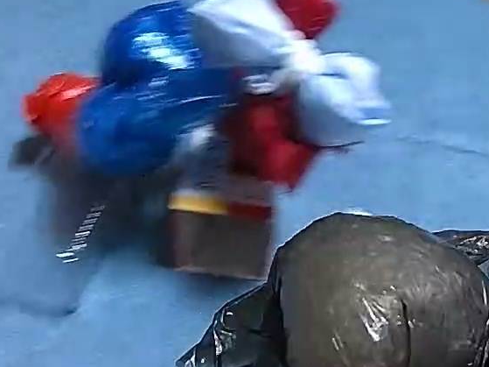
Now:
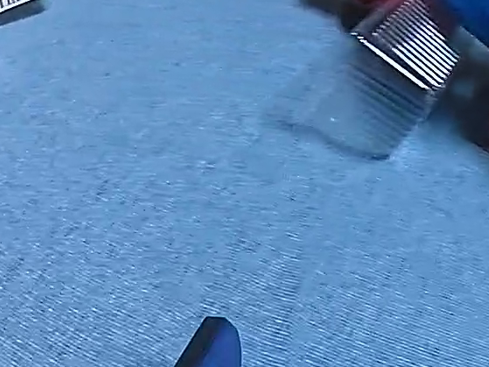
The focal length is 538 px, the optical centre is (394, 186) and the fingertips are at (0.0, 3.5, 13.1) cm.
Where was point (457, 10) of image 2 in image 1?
[87, 157]
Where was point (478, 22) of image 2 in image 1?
[104, 165]
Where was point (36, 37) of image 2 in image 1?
out of view
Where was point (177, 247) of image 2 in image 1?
out of view
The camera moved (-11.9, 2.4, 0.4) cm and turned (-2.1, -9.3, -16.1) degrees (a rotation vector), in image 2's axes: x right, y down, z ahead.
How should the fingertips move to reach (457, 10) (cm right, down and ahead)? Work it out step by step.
Same point in image 1: (87, 157)
Lens distortion: too large to triangulate
Estimated depth ≈ 22.3 cm
Right of the camera ≈ 2.8 cm
Down from the camera ≈ -7.6 cm
Offset = (right, down, depth) - fingertips = (2.8, -7.6, 22.3) - (0.0, 3.5, 13.1) = (2.8, -11.1, 9.2) cm
Would the fingertips close on that exact spot? no
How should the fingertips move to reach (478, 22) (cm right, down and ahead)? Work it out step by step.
Same point in image 1: (104, 165)
Lens distortion: too large to triangulate
Estimated depth ≈ 22.2 cm
Right of the camera ≈ 3.6 cm
Down from the camera ≈ -7.0 cm
Offset = (right, down, depth) - fingertips = (3.6, -7.0, 22.2) - (0.0, 3.5, 13.1) = (3.6, -10.5, 9.1) cm
Would the fingertips close on that exact spot? no
